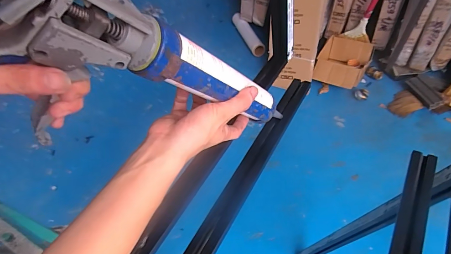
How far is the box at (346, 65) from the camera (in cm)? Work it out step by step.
Opposite edges: (363, 36), (349, 89)
Actual span ≈ 35.1 cm
Apparent span = √((363 - 349)² + (89 - 36)²) = 55 px
Focal length ≈ 290 px
Distance from the camera = focal length × actual span / apparent span = 290 × 35.1 / 55 = 185.1 cm
